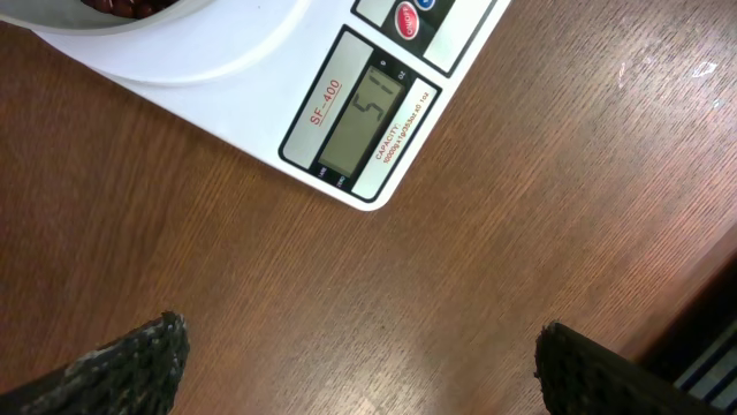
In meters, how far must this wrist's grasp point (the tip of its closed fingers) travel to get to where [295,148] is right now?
0.112

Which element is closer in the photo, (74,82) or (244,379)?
(74,82)

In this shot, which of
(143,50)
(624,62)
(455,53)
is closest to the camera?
(143,50)

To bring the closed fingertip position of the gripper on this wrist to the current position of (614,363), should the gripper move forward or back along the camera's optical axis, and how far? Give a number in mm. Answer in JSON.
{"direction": "back", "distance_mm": 24}

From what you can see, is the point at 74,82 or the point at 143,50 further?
the point at 74,82

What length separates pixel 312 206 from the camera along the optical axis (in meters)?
0.213

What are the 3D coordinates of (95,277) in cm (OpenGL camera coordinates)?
(-16.2, -4.1, -21.8)

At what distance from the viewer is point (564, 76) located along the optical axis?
0.200 m

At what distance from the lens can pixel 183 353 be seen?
0.096m

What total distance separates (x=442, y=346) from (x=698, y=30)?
0.750 feet

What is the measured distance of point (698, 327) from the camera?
248 millimetres

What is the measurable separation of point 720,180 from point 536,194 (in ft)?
0.370

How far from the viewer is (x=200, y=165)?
203 mm

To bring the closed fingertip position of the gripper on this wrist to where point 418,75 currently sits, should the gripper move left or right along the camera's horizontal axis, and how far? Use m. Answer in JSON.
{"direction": "right", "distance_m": 0.025}

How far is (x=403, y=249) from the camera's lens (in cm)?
22.3

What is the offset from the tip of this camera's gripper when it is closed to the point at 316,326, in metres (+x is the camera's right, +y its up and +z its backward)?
(-0.032, -0.041, -0.139)

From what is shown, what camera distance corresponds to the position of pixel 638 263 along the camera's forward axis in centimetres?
23.5

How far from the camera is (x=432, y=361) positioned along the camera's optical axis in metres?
0.247

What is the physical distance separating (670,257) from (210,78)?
28.4 centimetres

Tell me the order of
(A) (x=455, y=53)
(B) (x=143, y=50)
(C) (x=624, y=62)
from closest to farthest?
(B) (x=143, y=50), (A) (x=455, y=53), (C) (x=624, y=62)

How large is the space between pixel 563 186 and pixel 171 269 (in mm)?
235

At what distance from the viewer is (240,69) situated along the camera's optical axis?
164 millimetres

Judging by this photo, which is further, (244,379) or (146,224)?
(244,379)

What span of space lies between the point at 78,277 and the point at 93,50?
0.139m

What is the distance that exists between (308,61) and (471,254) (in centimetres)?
14.2

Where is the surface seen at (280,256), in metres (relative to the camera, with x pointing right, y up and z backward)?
(-0.052, -0.028, -0.220)

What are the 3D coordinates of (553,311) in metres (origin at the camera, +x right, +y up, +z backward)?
(0.119, -0.067, -0.241)
